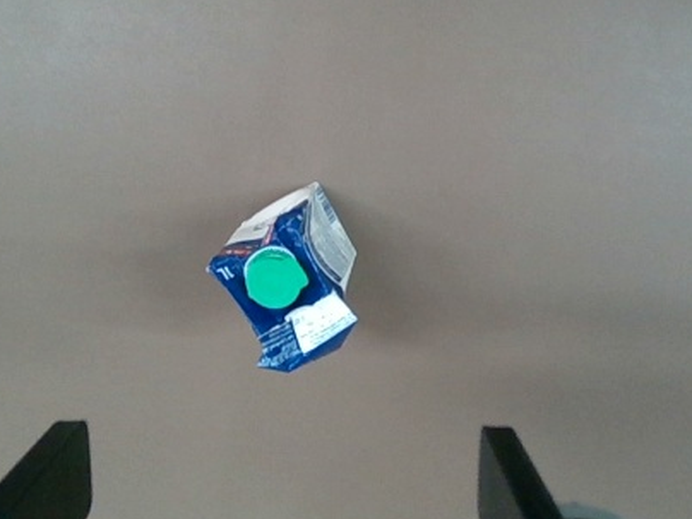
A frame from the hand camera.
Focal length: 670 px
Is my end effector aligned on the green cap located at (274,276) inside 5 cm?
Yes
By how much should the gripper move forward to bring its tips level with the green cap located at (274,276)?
~20.4 cm
